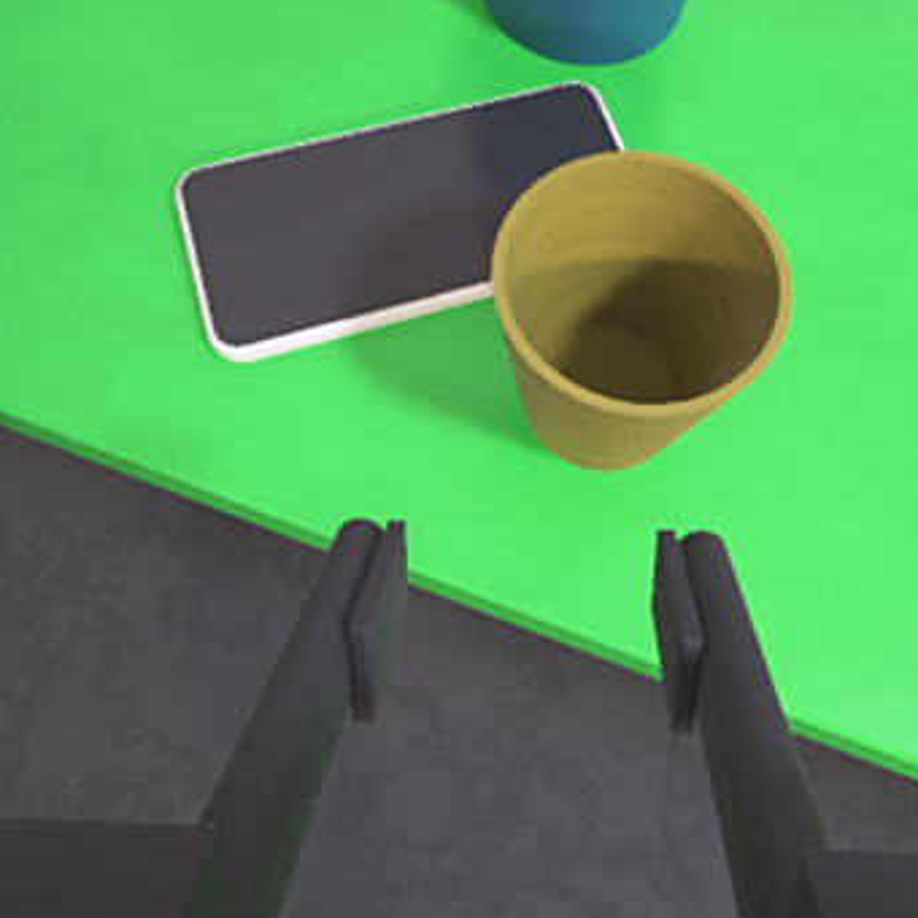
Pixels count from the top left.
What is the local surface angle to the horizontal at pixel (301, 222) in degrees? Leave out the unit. 0
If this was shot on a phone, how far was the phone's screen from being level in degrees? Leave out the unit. 18
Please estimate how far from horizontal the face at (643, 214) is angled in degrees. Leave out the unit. 81
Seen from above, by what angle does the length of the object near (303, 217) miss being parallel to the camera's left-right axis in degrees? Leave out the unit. 17
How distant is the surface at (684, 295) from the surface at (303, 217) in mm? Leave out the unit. 133
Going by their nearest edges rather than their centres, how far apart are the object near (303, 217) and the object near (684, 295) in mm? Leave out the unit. 18
